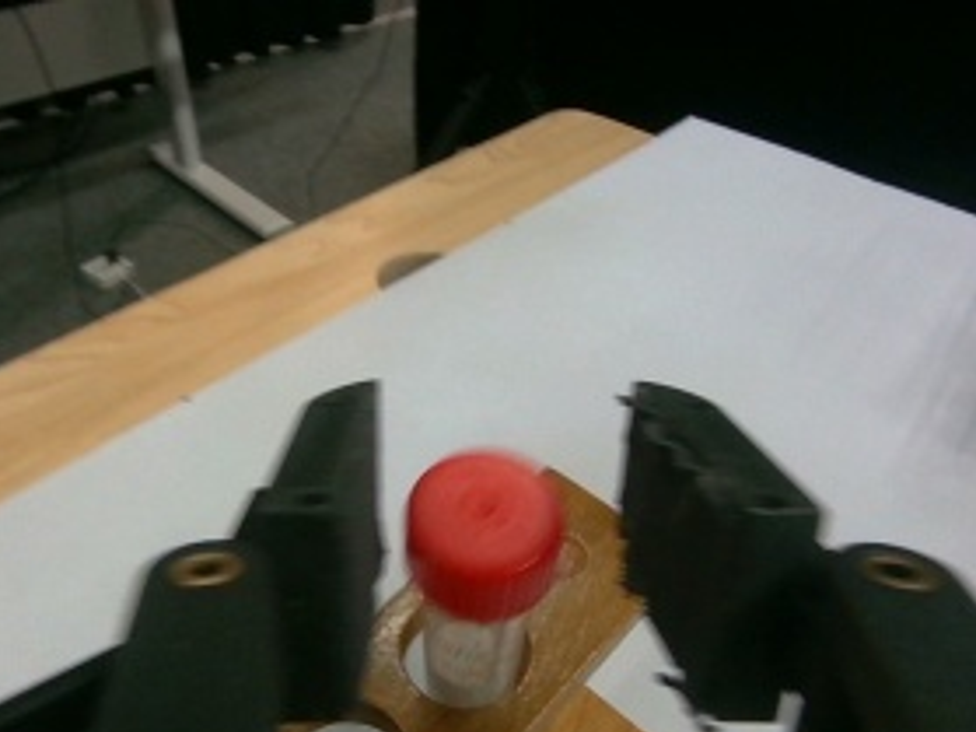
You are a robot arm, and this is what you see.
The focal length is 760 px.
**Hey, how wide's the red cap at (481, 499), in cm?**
1.6cm

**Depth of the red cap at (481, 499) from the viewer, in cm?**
8.2cm

